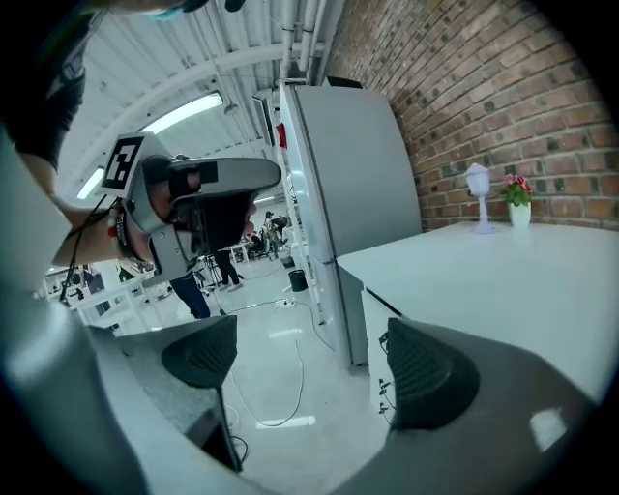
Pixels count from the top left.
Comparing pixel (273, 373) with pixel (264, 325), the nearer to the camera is pixel (273, 373).
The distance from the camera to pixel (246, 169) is 12.1 cm.
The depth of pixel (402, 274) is 21.3 cm.
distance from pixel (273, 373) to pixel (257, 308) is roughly 106.4 cm
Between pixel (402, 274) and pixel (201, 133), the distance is 345.2 cm.
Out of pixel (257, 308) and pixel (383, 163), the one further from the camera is pixel (257, 308).
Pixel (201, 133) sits 193.6 cm from the camera.
